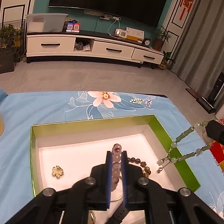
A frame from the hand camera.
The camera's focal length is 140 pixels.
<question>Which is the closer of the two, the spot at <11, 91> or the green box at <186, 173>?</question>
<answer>green box at <186, 173></answer>
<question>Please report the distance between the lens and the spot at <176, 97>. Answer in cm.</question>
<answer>169.6</answer>
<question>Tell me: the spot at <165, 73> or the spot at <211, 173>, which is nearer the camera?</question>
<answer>spot at <211, 173></answer>
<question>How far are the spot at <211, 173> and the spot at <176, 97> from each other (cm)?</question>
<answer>155.0</answer>
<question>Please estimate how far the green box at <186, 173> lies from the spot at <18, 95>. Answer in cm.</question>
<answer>48.7</answer>
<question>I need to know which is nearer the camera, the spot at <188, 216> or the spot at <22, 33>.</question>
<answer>spot at <188, 216></answer>
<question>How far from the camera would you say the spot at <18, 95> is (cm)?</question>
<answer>34.1</answer>
